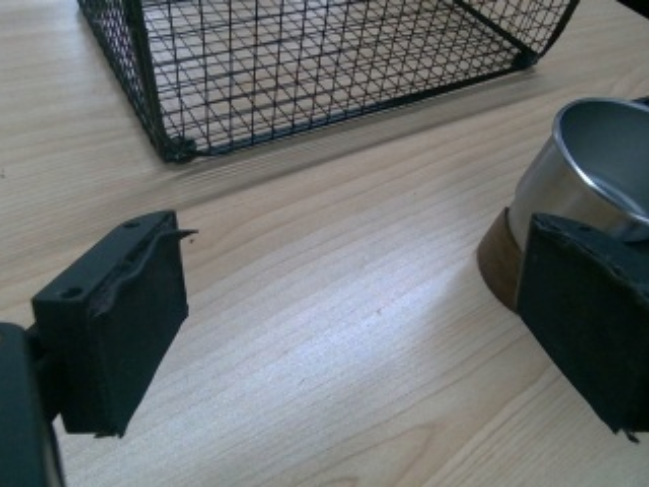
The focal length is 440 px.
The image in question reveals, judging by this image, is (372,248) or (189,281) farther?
(372,248)

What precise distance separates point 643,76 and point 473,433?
1.255 feet

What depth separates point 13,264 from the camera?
0.197 metres

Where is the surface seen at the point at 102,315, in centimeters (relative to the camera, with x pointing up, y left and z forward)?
(-1.2, 3.6, 7.2)

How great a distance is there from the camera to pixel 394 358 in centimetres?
19.8

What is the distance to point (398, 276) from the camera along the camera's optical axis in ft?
0.734

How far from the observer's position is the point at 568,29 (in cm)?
42.7

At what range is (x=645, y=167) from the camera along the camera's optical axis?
204 mm

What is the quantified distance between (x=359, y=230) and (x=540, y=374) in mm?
111

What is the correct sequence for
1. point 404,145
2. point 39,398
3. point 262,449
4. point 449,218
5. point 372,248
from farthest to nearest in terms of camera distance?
point 404,145 > point 449,218 > point 372,248 > point 262,449 > point 39,398

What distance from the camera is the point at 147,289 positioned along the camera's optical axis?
0.087 metres

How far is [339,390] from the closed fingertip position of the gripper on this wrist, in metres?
0.102

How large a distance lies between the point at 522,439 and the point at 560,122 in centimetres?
13.3

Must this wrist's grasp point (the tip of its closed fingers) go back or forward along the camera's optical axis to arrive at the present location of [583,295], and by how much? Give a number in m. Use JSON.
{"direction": "back", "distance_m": 0.030}

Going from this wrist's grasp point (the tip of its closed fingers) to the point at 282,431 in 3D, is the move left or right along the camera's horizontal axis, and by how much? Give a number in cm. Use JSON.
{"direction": "left", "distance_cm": 2.1}

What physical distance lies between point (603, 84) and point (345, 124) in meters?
0.246

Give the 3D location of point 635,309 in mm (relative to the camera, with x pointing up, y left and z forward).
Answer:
(-10, -47, 66)

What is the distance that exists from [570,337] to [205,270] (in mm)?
164

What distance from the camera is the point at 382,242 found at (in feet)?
0.772

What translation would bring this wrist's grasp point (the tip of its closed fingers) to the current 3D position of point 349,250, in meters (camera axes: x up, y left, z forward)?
(-0.008, -0.008, 0.122)

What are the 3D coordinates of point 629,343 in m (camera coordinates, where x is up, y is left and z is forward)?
(-0.015, -0.047, 0.067)

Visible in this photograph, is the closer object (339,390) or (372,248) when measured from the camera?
(339,390)

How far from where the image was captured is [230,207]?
234 millimetres

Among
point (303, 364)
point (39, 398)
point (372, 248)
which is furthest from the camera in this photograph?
point (372, 248)

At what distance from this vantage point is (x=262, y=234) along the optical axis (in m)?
0.227

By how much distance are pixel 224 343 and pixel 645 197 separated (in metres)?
0.205

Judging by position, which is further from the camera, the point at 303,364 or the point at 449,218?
the point at 449,218
